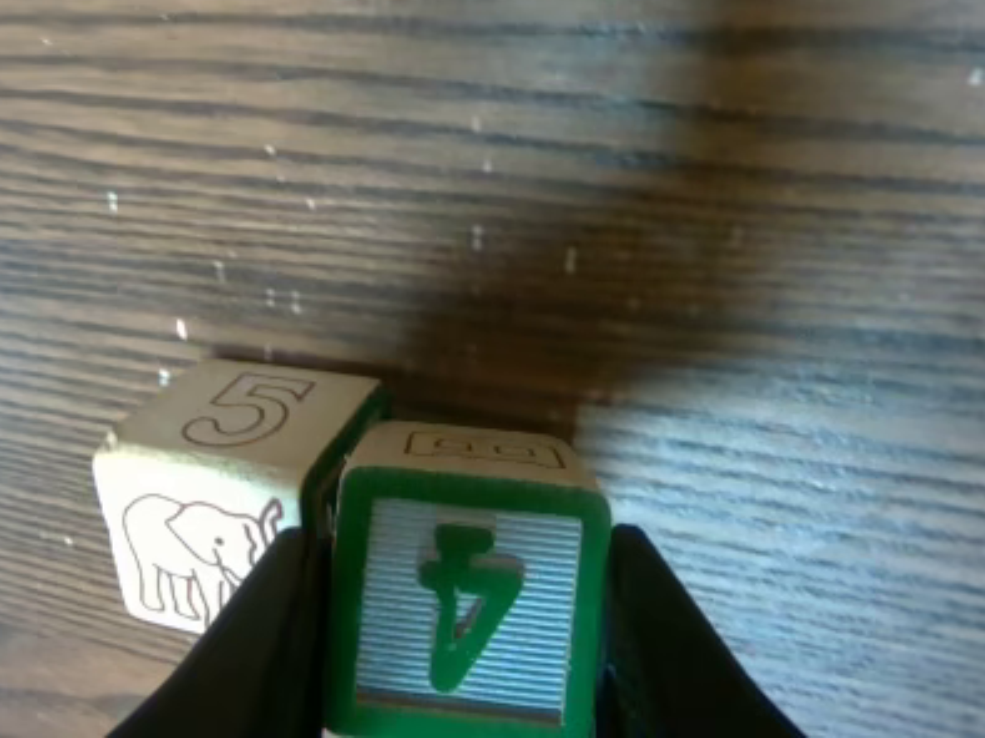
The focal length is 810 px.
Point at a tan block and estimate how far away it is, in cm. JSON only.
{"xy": [218, 464], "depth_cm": 9.5}
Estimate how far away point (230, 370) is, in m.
0.123
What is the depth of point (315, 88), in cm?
11.0
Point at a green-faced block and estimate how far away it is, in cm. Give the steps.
Position in the image: (472, 509)
Edges: (332, 574), (602, 597)
Span in pixels = sqrt((602 - 332)^2 + (597 - 574)^2) = 271 px
Physical span: about 2.7 cm
Depth = focal length * physical span / span in pixels = 810 * 2.7 / 271 = 8.1 cm
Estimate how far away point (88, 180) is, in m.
0.127
